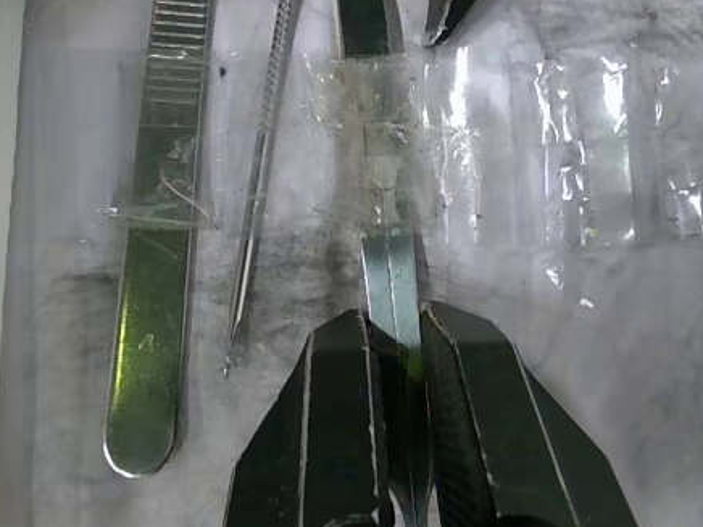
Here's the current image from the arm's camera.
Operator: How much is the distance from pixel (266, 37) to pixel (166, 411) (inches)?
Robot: Around 2.7 inches.
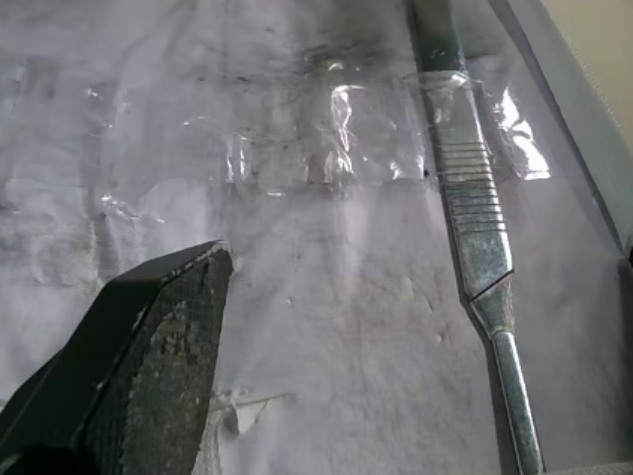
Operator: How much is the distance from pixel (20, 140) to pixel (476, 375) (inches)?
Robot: Around 3.7 inches.
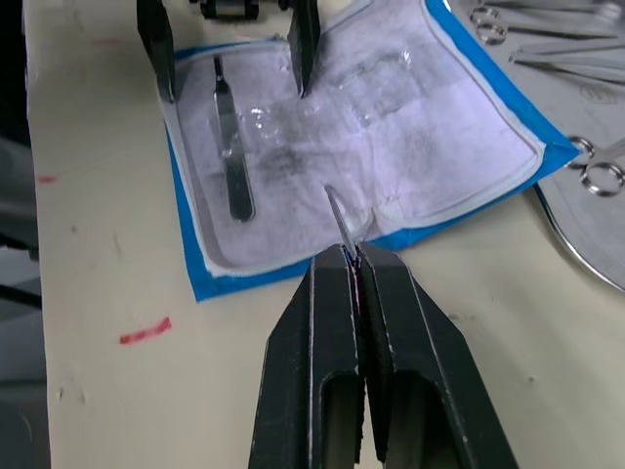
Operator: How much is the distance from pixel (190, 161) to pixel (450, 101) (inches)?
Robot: Around 5.2 inches.
